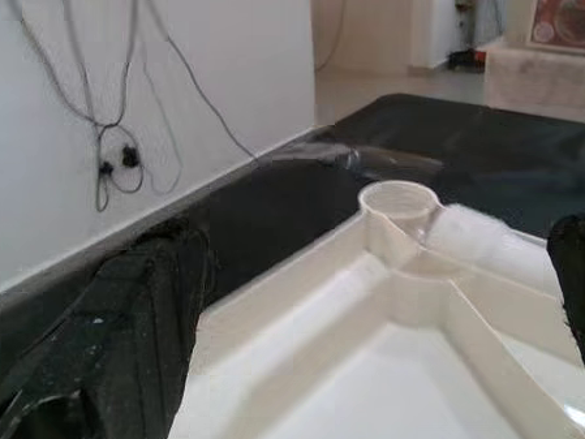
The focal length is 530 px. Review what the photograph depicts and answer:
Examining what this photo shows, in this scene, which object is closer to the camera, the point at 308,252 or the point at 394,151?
the point at 308,252

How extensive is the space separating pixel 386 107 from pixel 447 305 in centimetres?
36.9

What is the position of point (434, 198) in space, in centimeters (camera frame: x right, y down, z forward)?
(8.8, -1.3, 32.3)

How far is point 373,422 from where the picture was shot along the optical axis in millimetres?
227

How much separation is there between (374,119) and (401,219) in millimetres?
277

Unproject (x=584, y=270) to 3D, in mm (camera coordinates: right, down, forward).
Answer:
(50, 9, 87)

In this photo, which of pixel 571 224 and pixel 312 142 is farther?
pixel 312 142

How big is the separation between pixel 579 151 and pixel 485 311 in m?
0.269

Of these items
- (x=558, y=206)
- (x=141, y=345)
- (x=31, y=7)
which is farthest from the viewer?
(x=31, y=7)

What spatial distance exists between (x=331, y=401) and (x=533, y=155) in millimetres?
317

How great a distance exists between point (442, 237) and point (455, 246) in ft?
0.036

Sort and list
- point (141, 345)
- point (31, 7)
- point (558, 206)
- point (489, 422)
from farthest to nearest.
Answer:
point (31, 7) > point (558, 206) > point (489, 422) > point (141, 345)

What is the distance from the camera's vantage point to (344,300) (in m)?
0.292

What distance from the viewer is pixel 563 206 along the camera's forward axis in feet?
1.211

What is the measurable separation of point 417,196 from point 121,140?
48.19 inches

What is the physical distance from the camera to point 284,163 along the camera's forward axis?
458 millimetres

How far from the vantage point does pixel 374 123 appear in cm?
54.6

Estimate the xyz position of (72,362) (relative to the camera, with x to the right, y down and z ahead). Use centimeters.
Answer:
(-2.5, 1.6, 6.5)

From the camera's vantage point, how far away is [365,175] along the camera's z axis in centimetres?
42.9

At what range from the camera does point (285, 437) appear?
224 millimetres

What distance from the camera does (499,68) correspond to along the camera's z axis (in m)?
0.839

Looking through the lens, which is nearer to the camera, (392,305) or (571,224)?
(571,224)

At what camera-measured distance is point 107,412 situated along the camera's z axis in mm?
66
